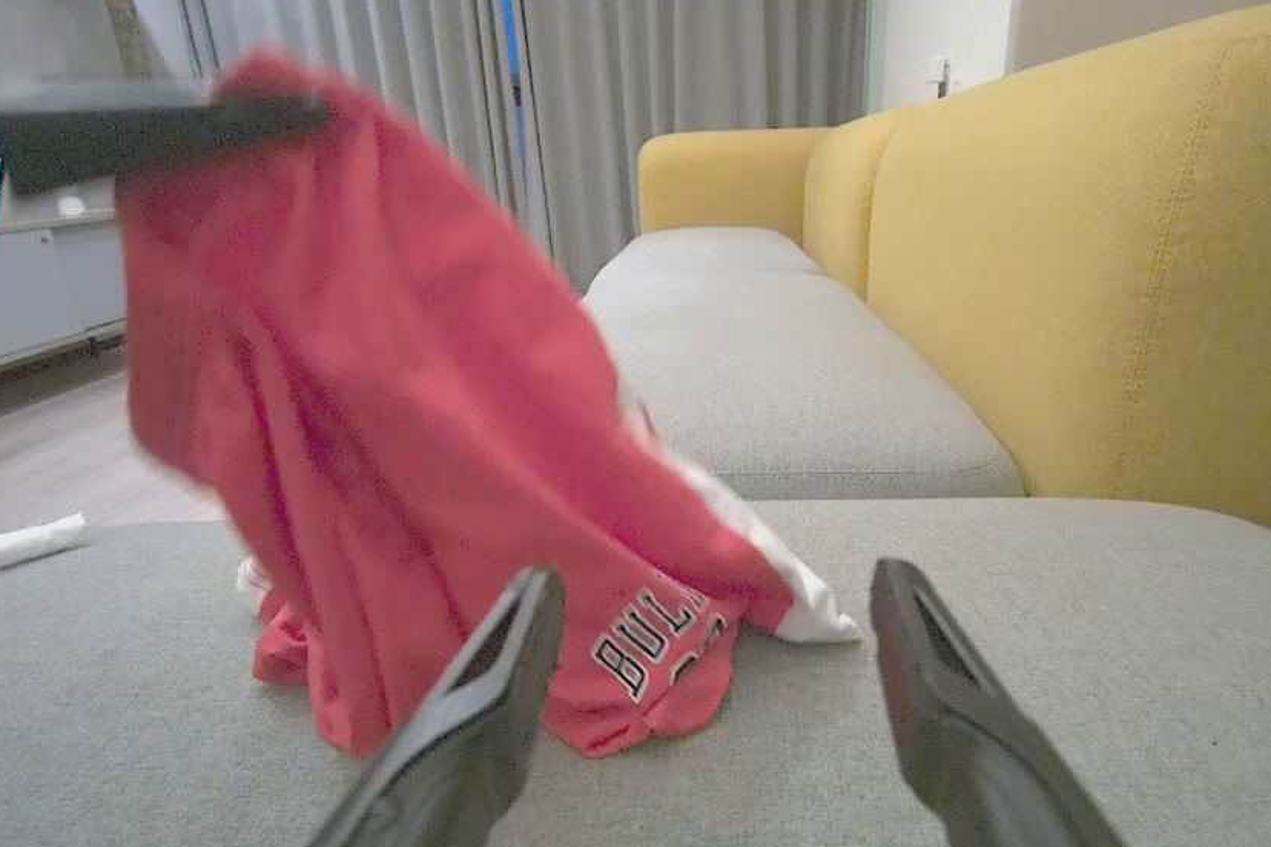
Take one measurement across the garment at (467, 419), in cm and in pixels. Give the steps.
Actual span ~ 13.2 cm
Opposite edges: (273, 586), (586, 318)
Span in the image = sqrt((586 - 273)**2 + (586 - 318)**2) = 412 px
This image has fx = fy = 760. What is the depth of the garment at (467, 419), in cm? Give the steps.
Distance = focal length * actual span / span in the image = 760 * 13.2 / 412 = 24.3 cm
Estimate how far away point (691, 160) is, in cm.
265.1
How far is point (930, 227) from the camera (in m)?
1.073
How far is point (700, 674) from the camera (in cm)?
28.2
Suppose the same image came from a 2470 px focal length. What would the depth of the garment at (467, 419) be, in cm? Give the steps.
Distance = focal length * actual span / span in the image = 2470 * 13.2 / 412 = 79.1 cm
